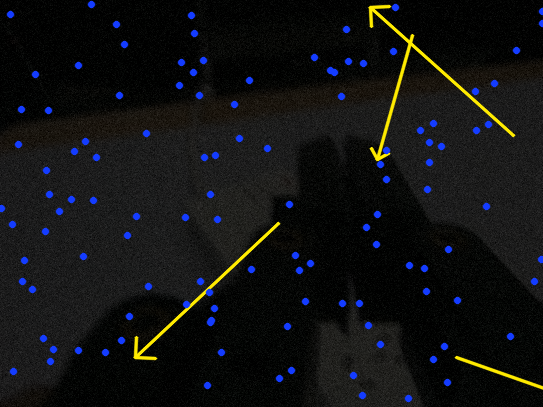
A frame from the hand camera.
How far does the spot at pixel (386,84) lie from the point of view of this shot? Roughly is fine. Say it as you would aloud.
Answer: fifty-six centimetres
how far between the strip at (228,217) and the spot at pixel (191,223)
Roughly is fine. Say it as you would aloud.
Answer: three centimetres
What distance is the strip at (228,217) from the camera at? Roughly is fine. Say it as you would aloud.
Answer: twenty-nine centimetres
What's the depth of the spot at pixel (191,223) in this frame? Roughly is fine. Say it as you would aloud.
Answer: thirty centimetres
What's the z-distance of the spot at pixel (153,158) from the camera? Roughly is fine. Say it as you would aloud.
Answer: forty centimetres
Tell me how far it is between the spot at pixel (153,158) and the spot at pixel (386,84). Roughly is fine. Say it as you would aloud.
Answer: thirty-four centimetres
